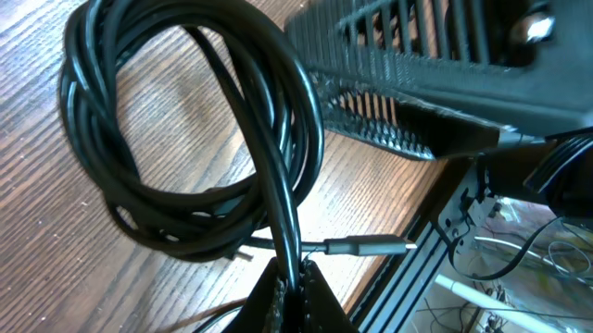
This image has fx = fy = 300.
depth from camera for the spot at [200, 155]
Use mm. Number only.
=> 201
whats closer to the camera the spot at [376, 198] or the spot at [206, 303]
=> spot at [206, 303]
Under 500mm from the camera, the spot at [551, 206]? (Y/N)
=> Y
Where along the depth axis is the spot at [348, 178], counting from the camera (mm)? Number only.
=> 266
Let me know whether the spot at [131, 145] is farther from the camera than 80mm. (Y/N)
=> Y
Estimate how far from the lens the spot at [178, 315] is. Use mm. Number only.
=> 209
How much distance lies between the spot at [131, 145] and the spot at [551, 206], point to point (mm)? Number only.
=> 320
